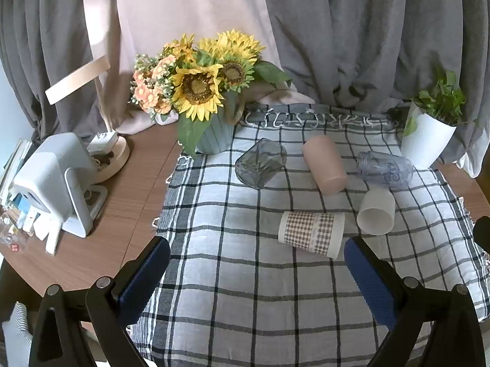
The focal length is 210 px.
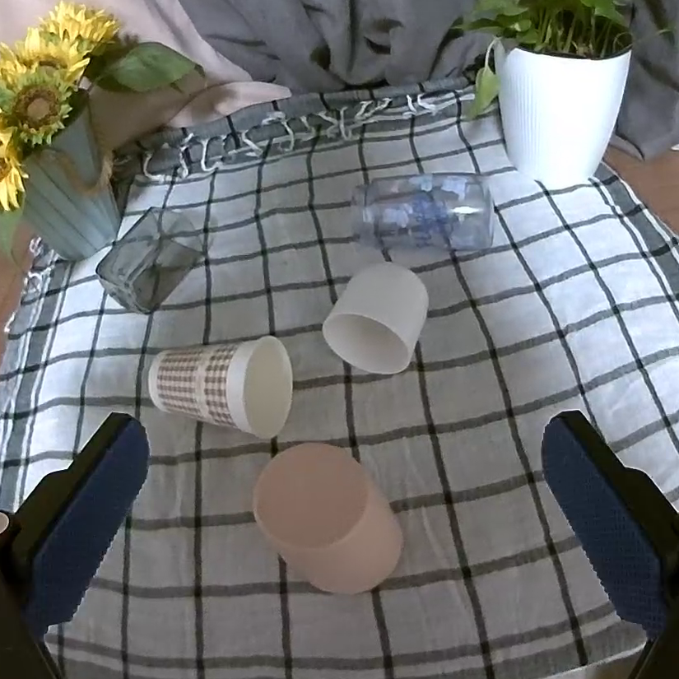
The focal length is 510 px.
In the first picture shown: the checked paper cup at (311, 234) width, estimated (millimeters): 58
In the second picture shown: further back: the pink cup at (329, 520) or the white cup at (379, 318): white cup
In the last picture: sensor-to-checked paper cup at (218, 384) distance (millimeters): 330
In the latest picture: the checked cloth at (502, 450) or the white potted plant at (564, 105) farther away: white potted plant
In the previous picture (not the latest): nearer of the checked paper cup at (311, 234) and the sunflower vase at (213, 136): checked paper cup
